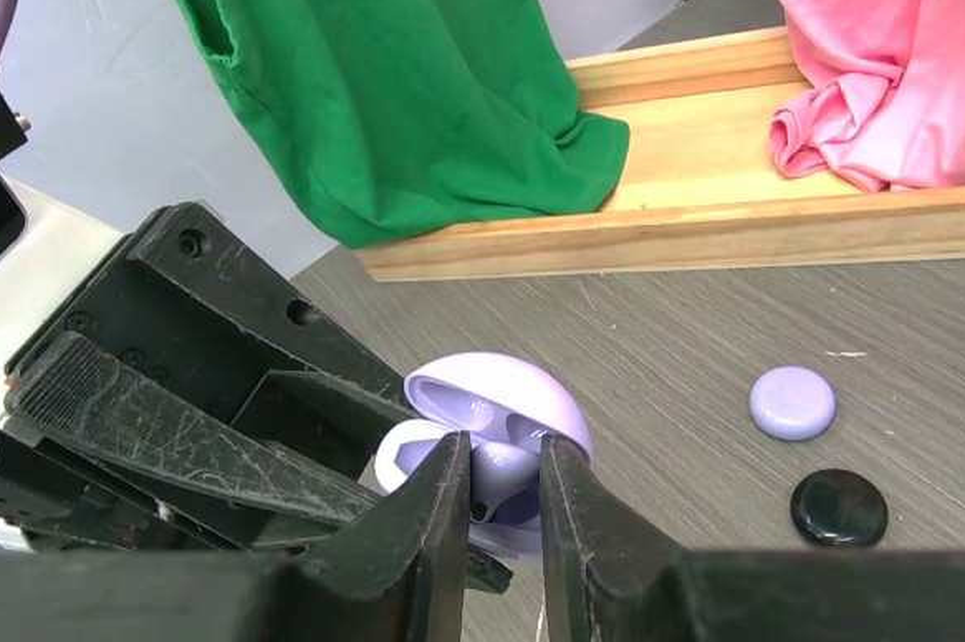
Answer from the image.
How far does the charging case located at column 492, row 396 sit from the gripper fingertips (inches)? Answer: 0.5 inches
